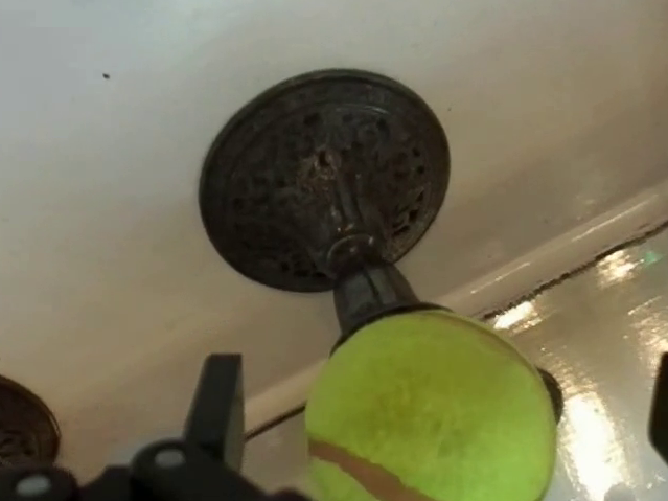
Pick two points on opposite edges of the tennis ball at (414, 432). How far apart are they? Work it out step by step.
Real size ≈ 5.8 cm
Endpoints: (309, 444), (554, 418)
Size in the image = √((554 − 309)² + (444 − 418)²) = 246 px
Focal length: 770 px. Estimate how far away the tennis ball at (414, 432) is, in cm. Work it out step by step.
Distance from the camera = focal length × real size ÷ size in the image = 770 × 5.8 ÷ 246 = 18.2 cm
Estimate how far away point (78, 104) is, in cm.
23.9
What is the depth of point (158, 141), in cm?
25.4
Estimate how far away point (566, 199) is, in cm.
31.0
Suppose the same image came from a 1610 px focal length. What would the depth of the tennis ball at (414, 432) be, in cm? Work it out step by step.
Distance from the camera = focal length × real size ÷ size in the image = 1610 × 5.8 ÷ 246 = 38.0 cm
